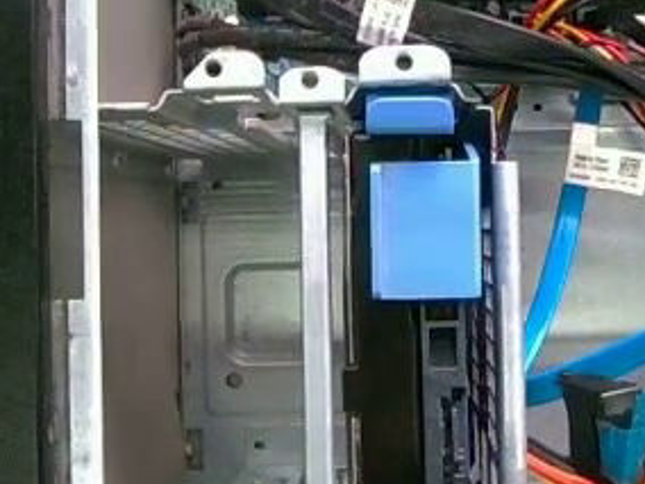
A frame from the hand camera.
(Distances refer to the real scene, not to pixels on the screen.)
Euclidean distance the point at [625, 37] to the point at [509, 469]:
14 cm
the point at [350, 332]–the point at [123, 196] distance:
11 cm
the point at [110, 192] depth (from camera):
25 cm
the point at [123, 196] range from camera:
26 cm
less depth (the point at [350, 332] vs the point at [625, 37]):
the point at [350, 332]
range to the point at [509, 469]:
18 cm
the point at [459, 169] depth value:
17 cm
